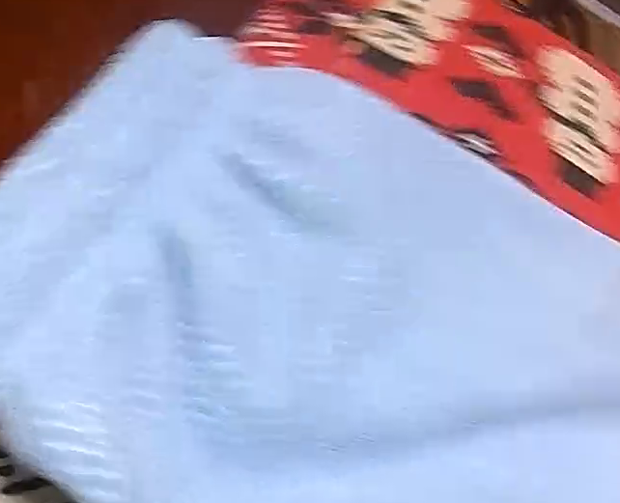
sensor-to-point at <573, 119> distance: 43 centimeters
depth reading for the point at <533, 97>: 42 centimeters
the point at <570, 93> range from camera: 45 centimeters
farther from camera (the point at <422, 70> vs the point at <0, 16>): the point at <0, 16>
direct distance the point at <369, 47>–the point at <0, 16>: 84 centimeters
